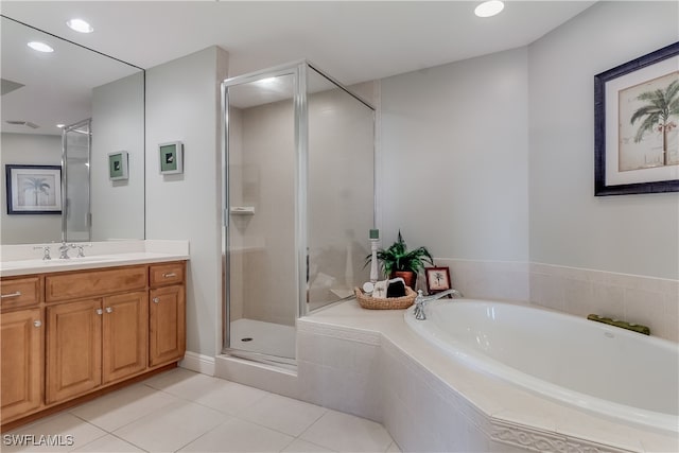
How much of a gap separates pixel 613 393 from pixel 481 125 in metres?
1.86

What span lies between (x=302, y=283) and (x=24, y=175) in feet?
6.13

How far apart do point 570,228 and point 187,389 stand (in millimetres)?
2709

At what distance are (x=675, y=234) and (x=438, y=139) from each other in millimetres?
1566

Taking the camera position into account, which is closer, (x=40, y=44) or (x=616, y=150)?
(x=616, y=150)

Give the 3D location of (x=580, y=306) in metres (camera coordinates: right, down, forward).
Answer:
(1.48, 0.49, 2.01)

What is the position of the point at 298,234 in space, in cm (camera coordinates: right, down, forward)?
(-27, 6, 218)

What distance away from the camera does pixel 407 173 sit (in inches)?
111

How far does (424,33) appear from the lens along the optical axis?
86.8 inches

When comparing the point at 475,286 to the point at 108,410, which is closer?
the point at 108,410

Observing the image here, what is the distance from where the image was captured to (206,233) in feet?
7.89

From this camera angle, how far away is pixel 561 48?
2.12 metres

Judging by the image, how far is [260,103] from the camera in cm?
251

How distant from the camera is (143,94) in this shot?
268 centimetres

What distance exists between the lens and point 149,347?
2238 mm

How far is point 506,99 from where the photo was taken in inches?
96.0

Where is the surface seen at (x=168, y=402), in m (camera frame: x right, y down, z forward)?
(-1.05, 1.08, 2.00)

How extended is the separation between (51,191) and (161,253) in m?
0.79

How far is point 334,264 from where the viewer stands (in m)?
2.53

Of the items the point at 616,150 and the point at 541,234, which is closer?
the point at 616,150

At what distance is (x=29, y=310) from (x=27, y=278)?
0.16 metres
